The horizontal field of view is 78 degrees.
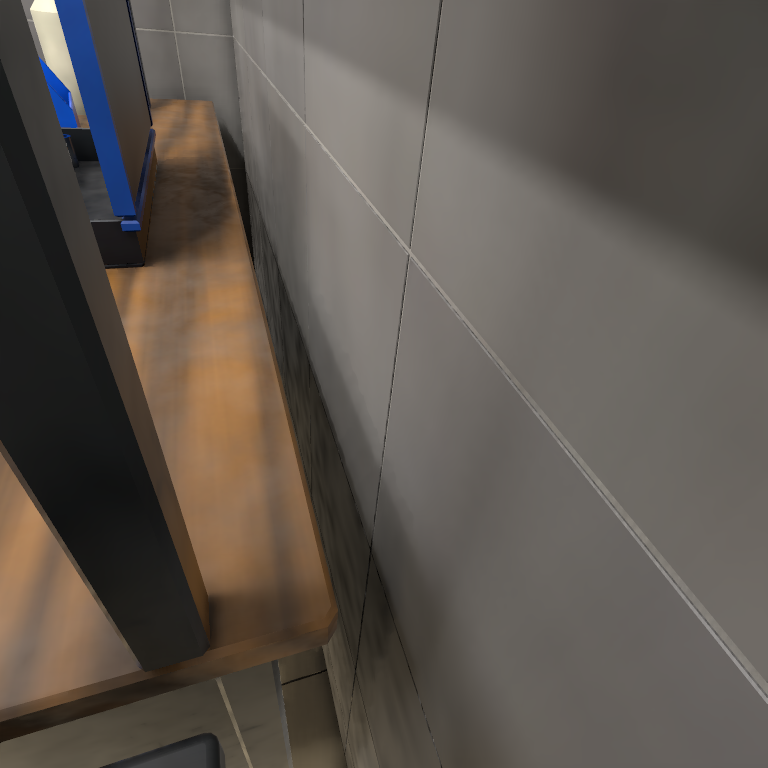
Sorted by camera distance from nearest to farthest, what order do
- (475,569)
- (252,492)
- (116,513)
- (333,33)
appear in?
1. (116,513)
2. (475,569)
3. (252,492)
4. (333,33)

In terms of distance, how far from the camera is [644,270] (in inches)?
4.15

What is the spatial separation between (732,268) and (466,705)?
247 millimetres

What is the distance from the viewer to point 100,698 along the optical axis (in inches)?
7.45

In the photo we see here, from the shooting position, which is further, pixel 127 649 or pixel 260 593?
pixel 260 593

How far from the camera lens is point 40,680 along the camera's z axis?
18.5 cm

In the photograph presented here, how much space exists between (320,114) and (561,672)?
15.53 inches

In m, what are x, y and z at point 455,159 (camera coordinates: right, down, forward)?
(0.027, -0.086, 0.179)

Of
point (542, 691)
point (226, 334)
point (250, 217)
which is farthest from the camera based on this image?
point (250, 217)

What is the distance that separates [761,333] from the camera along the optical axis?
84mm

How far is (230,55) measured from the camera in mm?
1060

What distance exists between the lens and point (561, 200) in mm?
127

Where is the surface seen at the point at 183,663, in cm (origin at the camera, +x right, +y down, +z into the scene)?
(-8.3, 11.6, 19.5)

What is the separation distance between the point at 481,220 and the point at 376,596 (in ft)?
1.154

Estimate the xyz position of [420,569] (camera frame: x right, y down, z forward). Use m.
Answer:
(0.022, 0.113, 0.287)

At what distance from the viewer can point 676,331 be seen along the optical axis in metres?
0.100

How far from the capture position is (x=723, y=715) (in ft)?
0.333

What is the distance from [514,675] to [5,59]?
0.762 feet

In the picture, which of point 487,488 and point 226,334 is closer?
point 487,488

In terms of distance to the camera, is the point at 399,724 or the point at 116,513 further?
the point at 399,724

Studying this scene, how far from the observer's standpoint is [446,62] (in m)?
0.176

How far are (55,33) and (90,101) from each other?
670 mm

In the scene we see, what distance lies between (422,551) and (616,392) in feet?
0.627
